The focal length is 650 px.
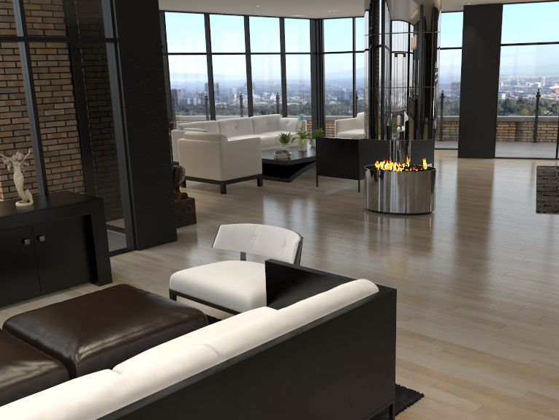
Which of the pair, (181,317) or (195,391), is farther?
(181,317)

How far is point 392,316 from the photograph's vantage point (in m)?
2.93

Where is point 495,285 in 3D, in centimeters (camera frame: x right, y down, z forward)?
(175, 61, 515)

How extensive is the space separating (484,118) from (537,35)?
164 cm

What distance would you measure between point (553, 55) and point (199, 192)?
6718 mm

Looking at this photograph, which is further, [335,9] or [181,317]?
[335,9]

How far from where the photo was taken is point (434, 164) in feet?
38.1

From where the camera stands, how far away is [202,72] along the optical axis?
1201 centimetres

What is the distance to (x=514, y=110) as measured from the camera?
1182 centimetres

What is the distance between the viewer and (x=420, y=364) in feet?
12.5

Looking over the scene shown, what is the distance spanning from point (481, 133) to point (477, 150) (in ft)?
1.05

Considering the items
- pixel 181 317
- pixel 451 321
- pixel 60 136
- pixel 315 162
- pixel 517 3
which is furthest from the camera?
pixel 517 3

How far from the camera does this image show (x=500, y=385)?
3.52 meters

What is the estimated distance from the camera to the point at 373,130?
7.67m

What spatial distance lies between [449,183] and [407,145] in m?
2.28

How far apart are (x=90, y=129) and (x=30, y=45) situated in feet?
2.90

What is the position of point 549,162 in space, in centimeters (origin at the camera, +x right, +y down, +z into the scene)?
(481, -85, 1144)

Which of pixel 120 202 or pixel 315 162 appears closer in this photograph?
pixel 120 202

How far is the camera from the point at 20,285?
5.06 m

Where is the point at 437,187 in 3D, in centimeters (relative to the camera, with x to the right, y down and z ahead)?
(230, -32, 938)

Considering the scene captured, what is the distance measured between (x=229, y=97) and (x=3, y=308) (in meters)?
8.14

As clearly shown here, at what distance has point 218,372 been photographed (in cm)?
217

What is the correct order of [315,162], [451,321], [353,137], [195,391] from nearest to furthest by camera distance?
[195,391]
[451,321]
[353,137]
[315,162]
